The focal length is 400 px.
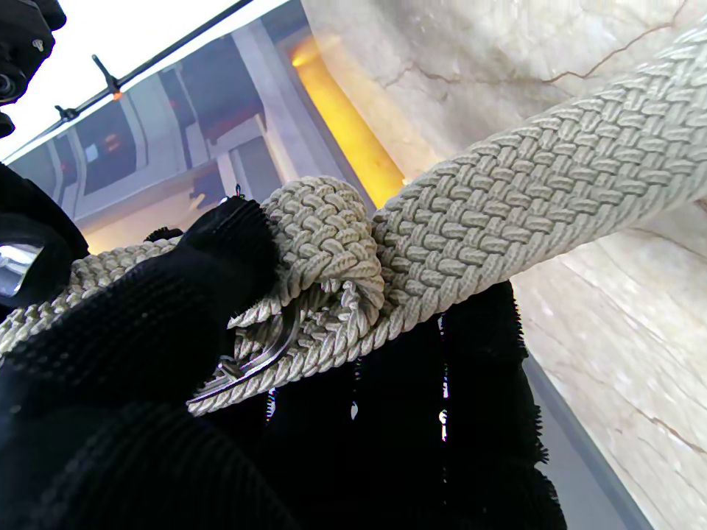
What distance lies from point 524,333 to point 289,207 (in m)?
0.413

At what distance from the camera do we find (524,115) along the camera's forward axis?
0.260 meters

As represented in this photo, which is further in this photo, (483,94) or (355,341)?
(483,94)

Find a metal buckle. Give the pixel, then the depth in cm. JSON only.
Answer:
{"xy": [261, 361], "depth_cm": 10.4}

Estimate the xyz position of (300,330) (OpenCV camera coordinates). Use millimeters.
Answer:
(-14, 17, 104)

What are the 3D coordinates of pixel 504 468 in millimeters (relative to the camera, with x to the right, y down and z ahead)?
(36, 49, 101)

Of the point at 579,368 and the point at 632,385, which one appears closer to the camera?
the point at 632,385

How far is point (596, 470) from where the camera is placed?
15.50 inches

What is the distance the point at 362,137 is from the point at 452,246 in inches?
24.58

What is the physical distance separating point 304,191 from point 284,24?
96.9 centimetres

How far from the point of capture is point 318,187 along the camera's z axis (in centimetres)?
10.7

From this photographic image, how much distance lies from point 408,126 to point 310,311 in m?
0.436

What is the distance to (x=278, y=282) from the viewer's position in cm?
9.7

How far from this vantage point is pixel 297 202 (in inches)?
4.09

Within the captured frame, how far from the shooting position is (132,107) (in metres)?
0.903

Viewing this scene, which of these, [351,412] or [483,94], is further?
[483,94]

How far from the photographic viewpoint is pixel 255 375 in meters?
0.104

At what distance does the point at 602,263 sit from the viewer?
258mm
